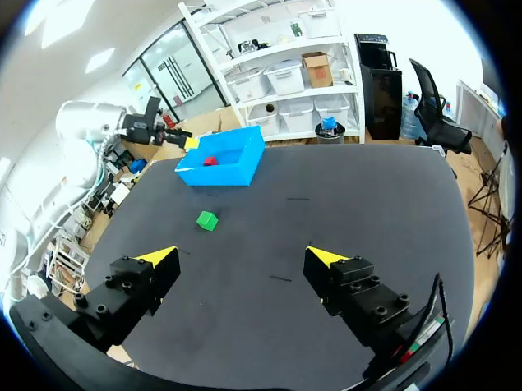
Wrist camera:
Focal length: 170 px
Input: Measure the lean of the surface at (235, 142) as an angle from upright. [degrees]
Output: 5
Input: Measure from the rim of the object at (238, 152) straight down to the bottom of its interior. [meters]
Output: 0.069
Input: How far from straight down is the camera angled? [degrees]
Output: 44
